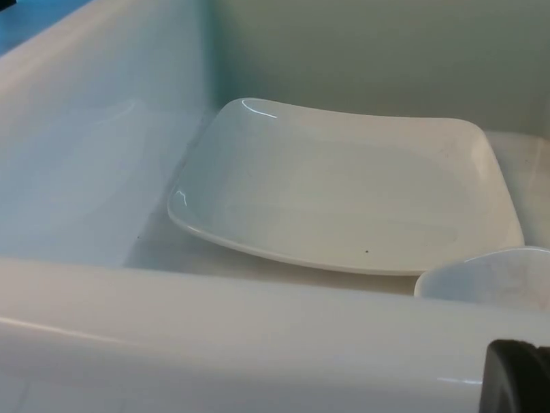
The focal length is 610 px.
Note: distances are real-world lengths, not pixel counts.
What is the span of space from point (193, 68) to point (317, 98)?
0.13 metres

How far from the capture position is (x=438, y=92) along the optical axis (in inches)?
22.67

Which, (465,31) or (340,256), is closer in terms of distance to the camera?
(340,256)

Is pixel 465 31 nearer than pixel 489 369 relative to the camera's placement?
No

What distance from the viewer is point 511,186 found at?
1.621 feet

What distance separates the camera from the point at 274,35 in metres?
0.57

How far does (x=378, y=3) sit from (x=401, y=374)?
47.9 cm

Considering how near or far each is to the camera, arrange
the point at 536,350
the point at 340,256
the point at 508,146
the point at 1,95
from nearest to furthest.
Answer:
the point at 536,350 → the point at 1,95 → the point at 340,256 → the point at 508,146

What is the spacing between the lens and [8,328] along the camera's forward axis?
0.13 m

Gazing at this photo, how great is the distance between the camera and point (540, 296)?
1.065 feet

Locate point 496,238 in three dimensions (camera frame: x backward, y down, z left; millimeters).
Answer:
(-403, 22, -147)

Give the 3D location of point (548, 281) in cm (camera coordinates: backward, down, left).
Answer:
(-32.7, 4.1, -14.8)

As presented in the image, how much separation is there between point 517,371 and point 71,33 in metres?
0.30

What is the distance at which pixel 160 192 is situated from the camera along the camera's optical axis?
1.462ft

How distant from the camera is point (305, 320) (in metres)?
0.13

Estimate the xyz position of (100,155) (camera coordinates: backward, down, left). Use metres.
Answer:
(-0.350, -0.029, 0.097)

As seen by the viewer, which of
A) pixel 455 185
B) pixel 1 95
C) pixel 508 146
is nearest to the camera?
pixel 1 95

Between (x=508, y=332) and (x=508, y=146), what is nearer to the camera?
(x=508, y=332)

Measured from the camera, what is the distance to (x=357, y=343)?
12.4 cm

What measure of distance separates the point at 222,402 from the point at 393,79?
1.610 feet

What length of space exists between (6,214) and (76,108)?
0.266 ft

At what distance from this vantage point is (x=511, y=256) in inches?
13.08

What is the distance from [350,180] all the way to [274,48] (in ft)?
0.55
